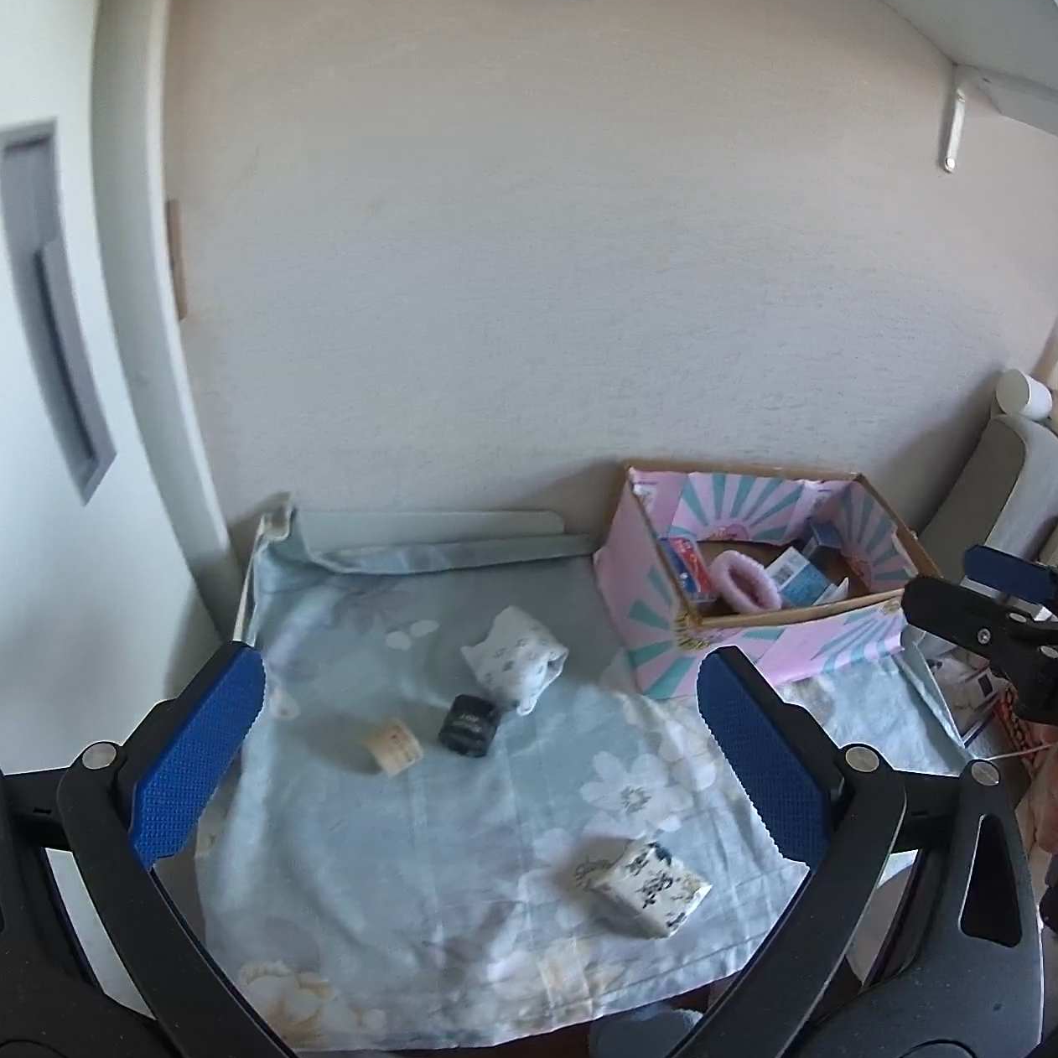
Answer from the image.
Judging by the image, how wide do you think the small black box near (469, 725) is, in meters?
0.038 meters wide.
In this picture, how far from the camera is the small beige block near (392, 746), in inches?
Maybe 13.4 inches.
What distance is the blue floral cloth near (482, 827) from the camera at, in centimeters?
It's 31.3 centimeters away.
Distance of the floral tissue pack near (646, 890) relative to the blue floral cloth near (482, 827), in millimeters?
Around 123 millimeters.
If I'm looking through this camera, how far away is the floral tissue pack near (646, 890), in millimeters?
It's 269 millimeters away.
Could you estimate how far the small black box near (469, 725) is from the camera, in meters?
Its depth is about 0.339 meters.
